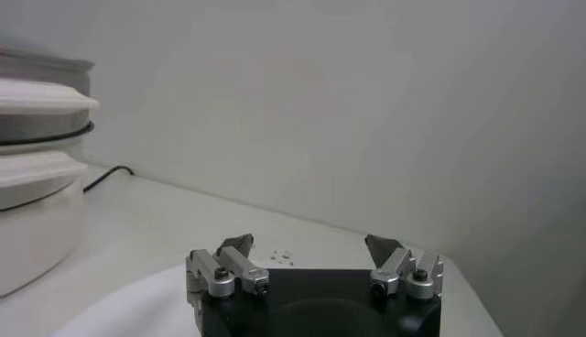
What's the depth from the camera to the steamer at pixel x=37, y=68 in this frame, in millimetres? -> roughly 382 millimeters
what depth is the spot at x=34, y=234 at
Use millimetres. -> roughly 282 millimeters
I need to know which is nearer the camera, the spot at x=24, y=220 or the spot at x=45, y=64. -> the spot at x=24, y=220
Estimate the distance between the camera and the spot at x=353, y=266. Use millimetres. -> roughly 452 millimeters
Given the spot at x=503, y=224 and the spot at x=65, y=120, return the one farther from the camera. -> the spot at x=503, y=224
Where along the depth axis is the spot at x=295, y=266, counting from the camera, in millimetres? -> roughly 418 millimeters
